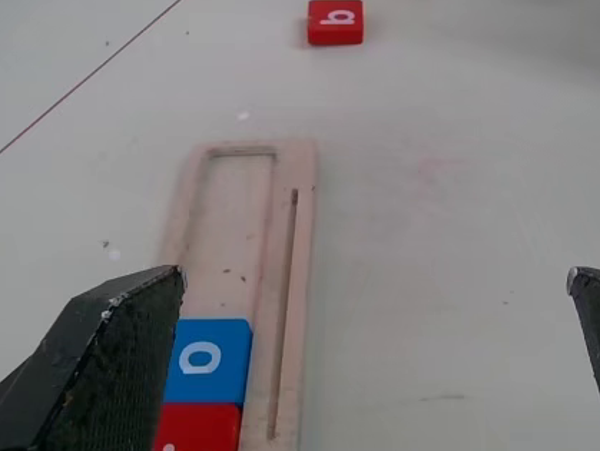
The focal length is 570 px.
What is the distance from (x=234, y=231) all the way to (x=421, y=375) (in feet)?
0.293

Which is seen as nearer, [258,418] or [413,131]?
[258,418]

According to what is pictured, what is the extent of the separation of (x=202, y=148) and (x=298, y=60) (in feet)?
0.242

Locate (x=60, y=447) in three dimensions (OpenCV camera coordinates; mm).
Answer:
(-26, 24, 60)

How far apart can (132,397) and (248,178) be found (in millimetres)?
163

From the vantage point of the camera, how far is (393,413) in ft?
0.539

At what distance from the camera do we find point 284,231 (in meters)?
0.215

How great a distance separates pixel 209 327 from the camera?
0.184 meters

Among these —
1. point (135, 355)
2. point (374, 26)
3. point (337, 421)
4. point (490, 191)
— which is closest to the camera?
point (135, 355)

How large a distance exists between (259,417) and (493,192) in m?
0.123

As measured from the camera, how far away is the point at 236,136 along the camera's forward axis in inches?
9.86

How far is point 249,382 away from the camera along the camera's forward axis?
0.569ft

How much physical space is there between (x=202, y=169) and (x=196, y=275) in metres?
0.054

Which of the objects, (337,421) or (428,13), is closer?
(337,421)

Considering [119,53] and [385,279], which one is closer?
[385,279]

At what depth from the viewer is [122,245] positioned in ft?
0.704

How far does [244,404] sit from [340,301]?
4.8 cm

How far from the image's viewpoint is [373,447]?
15.8 centimetres

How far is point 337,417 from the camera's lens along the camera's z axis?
0.165 meters

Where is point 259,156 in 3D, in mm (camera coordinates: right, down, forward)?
(-17, -29, 241)

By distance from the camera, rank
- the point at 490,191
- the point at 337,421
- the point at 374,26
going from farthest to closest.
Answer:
the point at 374,26 > the point at 490,191 > the point at 337,421

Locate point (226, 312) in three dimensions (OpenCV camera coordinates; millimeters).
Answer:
(-25, 30, 193)

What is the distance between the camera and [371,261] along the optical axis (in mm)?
203
